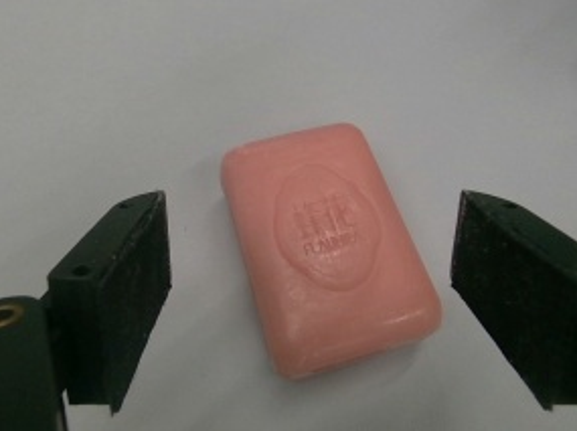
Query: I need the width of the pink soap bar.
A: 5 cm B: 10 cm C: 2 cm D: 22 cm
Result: A: 5 cm
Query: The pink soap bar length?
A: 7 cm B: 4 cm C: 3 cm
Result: A: 7 cm
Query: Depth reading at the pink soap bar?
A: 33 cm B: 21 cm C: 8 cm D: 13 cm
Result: D: 13 cm
